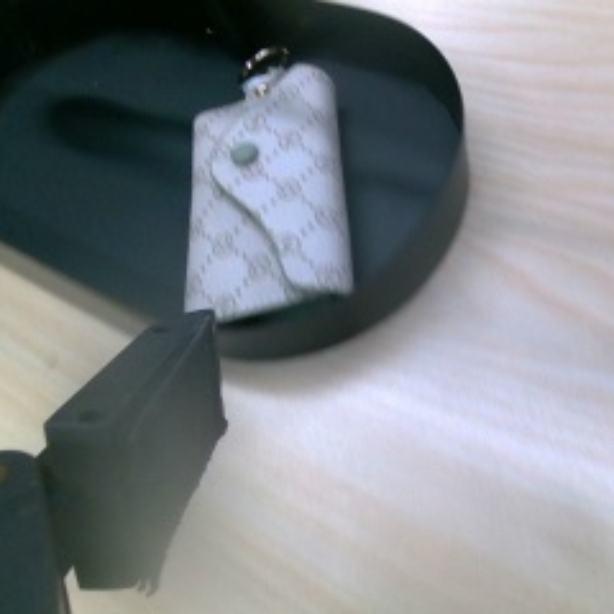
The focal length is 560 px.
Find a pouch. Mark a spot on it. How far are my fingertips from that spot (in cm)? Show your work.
Where the fingertips would meet: at (419, 339), depth ≈ 11.2 cm
Pouch: at (272, 193), depth ≈ 19.9 cm
Forward = object depth − fingertip depth = 19.9 − 11.2 = 8.7 cm
Right of the fingertips ≈ -4.6 cm
Down from the fingertips ≈ -4.7 cm
Straight-line distance = √(forward² + right² + down²) = √(8.7² + (-4.6)² + (-4.7)²) = 10.9 cm
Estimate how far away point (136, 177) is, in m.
0.258
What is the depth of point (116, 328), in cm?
22.3
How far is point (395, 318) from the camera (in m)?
0.197
